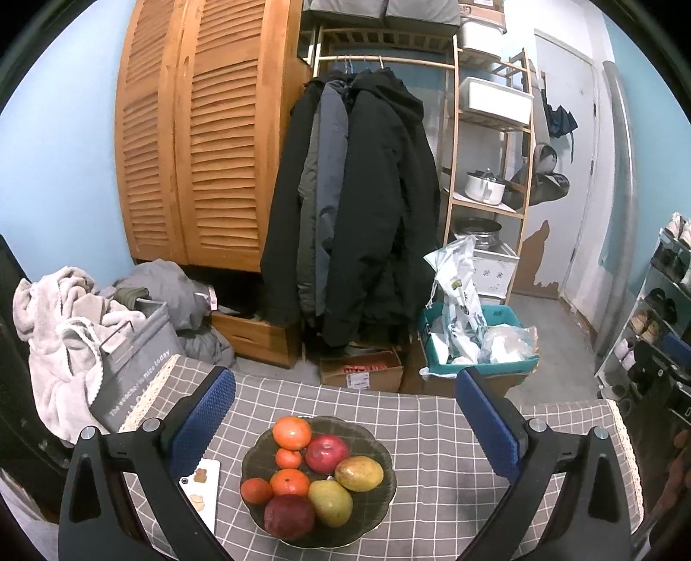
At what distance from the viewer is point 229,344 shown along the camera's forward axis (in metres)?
0.987

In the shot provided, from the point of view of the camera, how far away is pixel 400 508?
29.9 cm

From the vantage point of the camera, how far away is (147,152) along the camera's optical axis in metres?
0.651

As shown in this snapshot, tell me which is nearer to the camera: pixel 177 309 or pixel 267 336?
pixel 177 309

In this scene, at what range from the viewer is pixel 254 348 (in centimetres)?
98.8

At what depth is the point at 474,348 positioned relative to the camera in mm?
682

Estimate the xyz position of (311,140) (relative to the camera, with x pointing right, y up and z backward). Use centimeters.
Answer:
(-8.1, 38.2, -59.2)

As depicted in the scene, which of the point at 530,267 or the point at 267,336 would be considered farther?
the point at 530,267

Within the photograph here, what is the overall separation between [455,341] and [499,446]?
2.256 feet

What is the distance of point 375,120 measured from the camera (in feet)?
1.777

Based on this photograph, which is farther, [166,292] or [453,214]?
[453,214]

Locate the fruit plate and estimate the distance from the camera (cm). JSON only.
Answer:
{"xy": [380, 449], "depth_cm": 37.5}

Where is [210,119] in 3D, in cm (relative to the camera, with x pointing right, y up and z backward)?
(-39.3, 50.8, -58.7)

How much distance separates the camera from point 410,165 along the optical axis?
0.612m

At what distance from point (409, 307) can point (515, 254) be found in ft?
1.495

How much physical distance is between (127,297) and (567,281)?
251.5 centimetres

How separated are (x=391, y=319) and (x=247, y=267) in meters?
0.486

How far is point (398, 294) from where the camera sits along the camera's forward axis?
75.5cm
